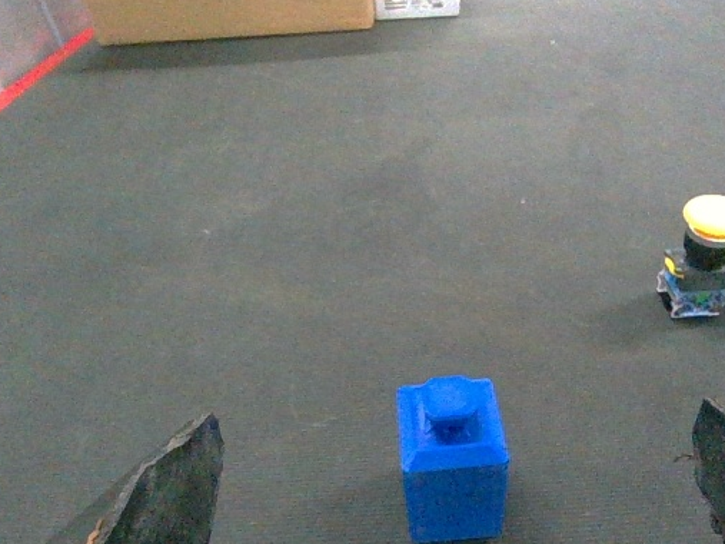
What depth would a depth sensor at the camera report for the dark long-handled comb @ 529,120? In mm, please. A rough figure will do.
No dark long-handled comb in view, so I can't say.

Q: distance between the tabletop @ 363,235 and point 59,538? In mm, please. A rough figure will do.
424 mm

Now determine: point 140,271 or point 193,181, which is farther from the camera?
Point 193,181

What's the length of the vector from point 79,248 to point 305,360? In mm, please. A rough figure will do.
266 mm

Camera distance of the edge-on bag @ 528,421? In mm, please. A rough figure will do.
The camera can't see the edge-on bag from here.

